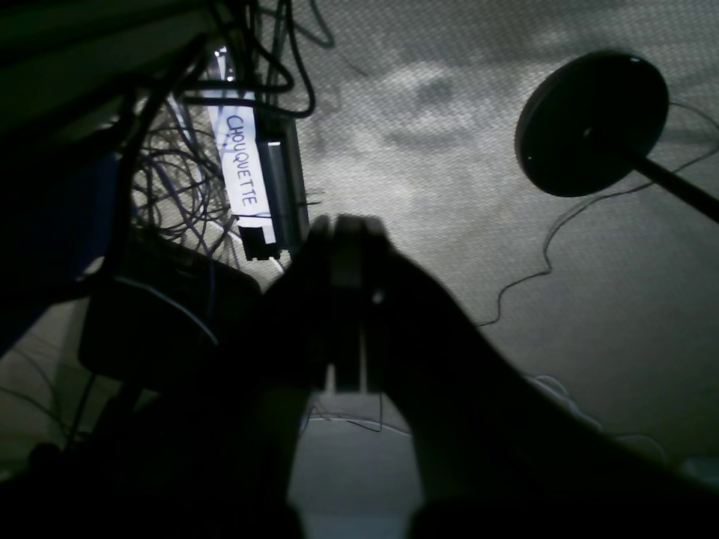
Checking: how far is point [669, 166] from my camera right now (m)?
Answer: 0.705 m.
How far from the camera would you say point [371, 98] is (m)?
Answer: 0.622 m.
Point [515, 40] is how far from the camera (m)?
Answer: 0.583 m.
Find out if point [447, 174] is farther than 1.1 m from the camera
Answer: Nope.
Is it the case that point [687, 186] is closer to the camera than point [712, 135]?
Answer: Yep.
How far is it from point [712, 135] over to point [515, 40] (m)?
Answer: 0.386 m.
